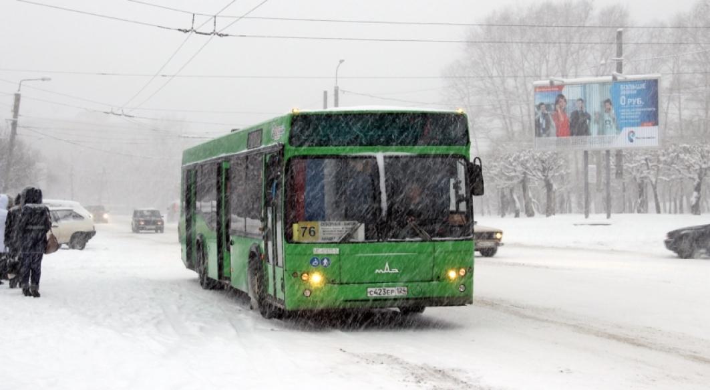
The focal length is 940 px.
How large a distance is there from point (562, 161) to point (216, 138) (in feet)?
146

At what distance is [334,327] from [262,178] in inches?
86.0

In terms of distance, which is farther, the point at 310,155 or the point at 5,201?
the point at 5,201

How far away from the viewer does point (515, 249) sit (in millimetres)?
35438

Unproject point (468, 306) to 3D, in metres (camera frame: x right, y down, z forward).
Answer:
(1.73, 1.69, 14.29)

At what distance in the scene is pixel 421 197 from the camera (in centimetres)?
1132

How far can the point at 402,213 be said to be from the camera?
11.3 meters

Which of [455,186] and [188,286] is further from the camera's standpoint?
[188,286]

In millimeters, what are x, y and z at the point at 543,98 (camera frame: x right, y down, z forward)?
(9285, -4774, 46250)

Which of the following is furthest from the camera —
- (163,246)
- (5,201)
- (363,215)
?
(163,246)

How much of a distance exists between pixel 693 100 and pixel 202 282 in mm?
54794

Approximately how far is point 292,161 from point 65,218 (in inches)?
946

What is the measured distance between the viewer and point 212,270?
16.8 m

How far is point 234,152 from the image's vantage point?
14.6m

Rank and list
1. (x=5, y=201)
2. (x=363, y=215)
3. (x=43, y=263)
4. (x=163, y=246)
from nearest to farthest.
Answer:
(x=363, y=215)
(x=5, y=201)
(x=43, y=263)
(x=163, y=246)

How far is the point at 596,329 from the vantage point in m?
11.4

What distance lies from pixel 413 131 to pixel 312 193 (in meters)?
1.51

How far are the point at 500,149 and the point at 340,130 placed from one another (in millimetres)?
54962

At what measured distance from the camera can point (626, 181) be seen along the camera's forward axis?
245 ft

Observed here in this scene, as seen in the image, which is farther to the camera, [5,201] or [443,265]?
[5,201]

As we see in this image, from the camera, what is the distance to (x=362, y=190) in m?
11.2

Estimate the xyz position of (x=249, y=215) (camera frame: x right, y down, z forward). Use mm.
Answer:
(-1497, 294, 13312)

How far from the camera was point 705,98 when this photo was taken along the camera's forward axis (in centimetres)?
6419
